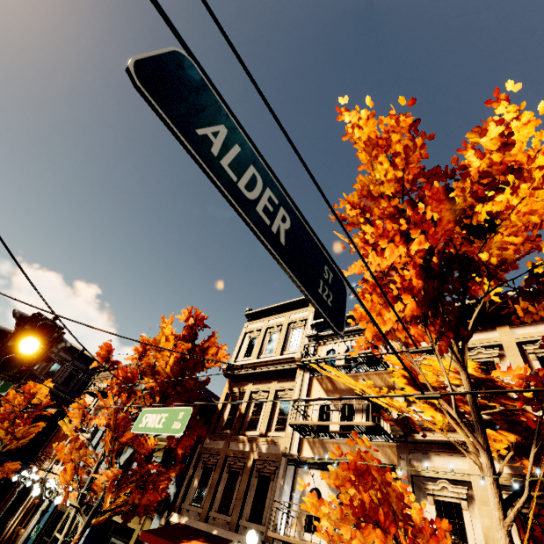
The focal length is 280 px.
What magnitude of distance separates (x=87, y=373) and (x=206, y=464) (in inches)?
959

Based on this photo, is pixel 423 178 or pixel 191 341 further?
pixel 191 341

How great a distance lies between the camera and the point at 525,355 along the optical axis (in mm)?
8401

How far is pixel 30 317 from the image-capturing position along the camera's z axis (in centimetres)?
423

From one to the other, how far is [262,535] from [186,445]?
13.3 ft

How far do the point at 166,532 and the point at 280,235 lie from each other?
13084 millimetres

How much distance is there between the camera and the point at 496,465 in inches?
279

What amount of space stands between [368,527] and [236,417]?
11.4 m

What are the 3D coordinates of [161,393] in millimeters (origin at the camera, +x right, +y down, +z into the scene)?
(-4758, 5198, 12128)

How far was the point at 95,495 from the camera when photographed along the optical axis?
10964 mm

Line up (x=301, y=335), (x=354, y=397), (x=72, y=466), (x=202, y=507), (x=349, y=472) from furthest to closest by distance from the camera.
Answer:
(x=301, y=335) → (x=202, y=507) → (x=72, y=466) → (x=349, y=472) → (x=354, y=397)

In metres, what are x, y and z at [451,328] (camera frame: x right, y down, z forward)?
(3.12, 0.97, 4.92)

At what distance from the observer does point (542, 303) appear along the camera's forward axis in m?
5.08

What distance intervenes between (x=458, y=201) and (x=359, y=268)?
210 centimetres

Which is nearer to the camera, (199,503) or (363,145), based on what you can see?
(363,145)

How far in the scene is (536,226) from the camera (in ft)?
15.5

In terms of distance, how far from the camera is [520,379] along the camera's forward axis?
3674 millimetres

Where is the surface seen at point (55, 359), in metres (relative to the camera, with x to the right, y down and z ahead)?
(-3.36, 1.36, 4.38)

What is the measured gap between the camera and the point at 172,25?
4.32 feet

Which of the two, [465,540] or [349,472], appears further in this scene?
[465,540]

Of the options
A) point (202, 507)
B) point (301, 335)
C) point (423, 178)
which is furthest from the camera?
point (301, 335)

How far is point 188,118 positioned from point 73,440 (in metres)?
13.8

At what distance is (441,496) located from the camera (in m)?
7.34
